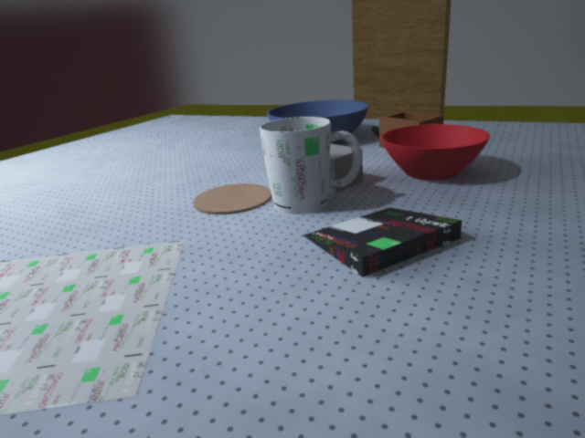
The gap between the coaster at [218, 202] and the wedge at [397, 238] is 4 inches.
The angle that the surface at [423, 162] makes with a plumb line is 33°.
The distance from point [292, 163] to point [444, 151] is 7 inches.
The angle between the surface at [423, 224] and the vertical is 79°.
